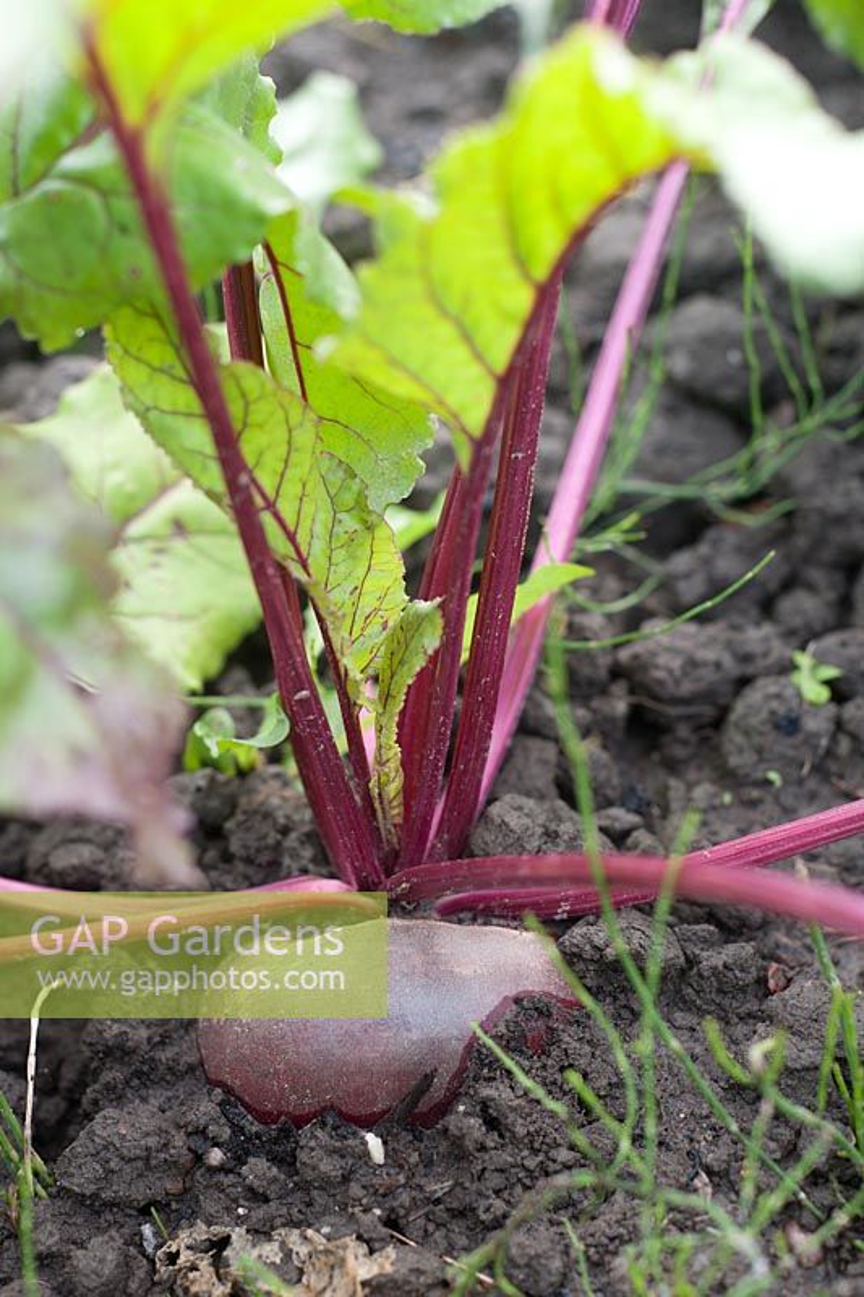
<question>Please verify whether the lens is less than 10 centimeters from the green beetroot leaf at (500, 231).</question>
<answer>No</answer>
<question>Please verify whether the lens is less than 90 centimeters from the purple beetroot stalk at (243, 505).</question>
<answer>Yes</answer>
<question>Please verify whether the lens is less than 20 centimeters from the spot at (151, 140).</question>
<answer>No</answer>
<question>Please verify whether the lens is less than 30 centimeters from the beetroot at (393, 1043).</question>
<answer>No</answer>
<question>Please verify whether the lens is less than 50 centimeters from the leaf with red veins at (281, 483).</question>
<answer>Yes</answer>
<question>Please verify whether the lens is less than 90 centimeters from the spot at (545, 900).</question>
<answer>Yes</answer>
